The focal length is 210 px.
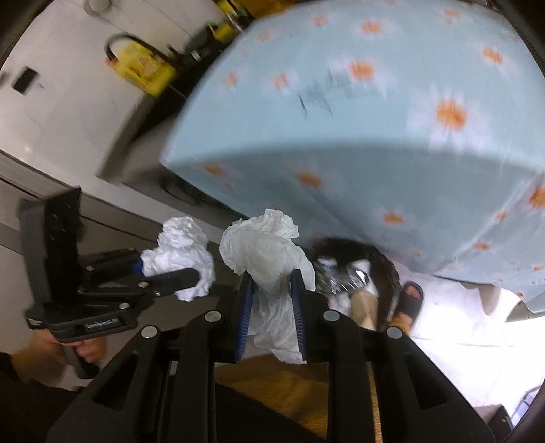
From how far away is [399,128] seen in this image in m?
0.090

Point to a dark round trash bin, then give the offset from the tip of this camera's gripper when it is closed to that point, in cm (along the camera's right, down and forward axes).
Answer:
[385, 269], offset (23.0, 5.0, 23.9)

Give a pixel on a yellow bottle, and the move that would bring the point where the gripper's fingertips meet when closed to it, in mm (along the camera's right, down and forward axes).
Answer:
(146, 68), offset (-423, -576, 338)

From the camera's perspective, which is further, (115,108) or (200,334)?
(115,108)

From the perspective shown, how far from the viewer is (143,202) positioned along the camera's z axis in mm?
667

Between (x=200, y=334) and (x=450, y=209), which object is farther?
(x=450, y=209)

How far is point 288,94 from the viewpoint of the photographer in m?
0.147

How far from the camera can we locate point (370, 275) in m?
0.438

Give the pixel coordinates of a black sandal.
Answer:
[409, 300]

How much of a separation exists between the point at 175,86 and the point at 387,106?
74.2cm

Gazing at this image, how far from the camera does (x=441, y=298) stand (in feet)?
2.074

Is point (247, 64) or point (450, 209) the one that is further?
point (247, 64)

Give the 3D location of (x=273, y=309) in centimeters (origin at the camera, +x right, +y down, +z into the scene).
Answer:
(0.2, 5.1, 12.2)

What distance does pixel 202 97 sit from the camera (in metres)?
0.244

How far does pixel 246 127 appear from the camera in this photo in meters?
0.160

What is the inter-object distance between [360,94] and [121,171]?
521mm

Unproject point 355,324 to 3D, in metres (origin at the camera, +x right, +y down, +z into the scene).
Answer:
(0.033, 0.038, 0.070)

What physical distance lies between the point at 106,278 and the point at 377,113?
0.258 metres

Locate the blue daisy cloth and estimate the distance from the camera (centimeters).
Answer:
(341, 136), 11.0 centimeters

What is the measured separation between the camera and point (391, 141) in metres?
0.092

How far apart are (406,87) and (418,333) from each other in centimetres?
94.7
